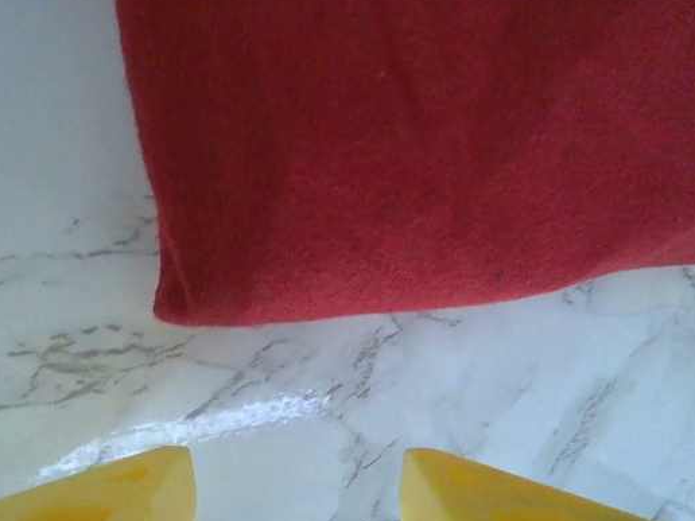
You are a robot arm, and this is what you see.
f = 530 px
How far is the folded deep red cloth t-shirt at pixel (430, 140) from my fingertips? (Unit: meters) Approx. 0.070 m.
